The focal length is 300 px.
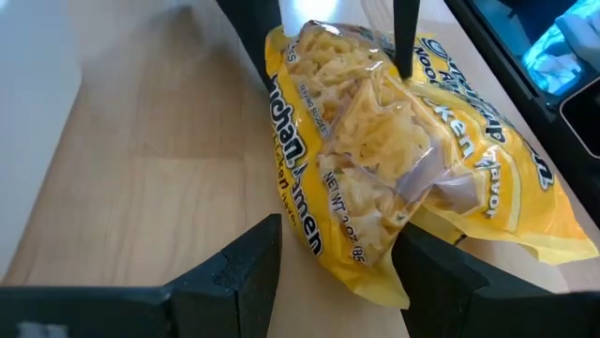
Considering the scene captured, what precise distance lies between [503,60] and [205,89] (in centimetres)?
22.0

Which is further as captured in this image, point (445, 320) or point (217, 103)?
point (217, 103)

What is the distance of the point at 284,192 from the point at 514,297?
7.9cm

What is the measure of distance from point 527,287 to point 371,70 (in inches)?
3.14

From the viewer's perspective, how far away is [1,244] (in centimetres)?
9.6

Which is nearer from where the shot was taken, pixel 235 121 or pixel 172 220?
pixel 172 220

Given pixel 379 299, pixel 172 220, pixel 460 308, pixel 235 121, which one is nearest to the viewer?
pixel 460 308

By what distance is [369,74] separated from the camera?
107 millimetres

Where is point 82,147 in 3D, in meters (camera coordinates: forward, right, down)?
(0.122, -0.090, -0.010)

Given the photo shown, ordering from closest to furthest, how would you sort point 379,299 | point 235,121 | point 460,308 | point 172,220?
point 460,308, point 379,299, point 172,220, point 235,121

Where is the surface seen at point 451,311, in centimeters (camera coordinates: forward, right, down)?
(6.4, 3.2, 3.0)

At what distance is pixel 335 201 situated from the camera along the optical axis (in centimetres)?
9.5

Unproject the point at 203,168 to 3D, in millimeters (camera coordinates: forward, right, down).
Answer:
(131, -43, -2)

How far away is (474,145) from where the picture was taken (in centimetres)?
9.7

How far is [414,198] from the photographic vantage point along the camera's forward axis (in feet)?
0.288

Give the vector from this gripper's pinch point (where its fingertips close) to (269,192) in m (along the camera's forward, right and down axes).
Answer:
(0.023, -0.025, -0.010)

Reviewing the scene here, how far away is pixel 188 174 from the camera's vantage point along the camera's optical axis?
0.128m

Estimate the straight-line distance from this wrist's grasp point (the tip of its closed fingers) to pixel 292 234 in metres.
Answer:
0.021

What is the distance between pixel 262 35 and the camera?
141mm

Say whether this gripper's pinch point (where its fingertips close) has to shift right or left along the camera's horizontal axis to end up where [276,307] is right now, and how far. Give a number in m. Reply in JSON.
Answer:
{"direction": "left", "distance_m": 0.020}

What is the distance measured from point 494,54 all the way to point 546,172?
17.1cm

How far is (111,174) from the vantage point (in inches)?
4.70

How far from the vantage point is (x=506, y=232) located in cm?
9.6

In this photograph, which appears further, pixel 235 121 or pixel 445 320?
pixel 235 121

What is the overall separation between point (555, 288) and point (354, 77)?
0.132m

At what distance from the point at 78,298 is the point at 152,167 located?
9.8cm

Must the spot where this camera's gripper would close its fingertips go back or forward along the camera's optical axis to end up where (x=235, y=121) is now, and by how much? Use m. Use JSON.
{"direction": "forward", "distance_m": 0.039}
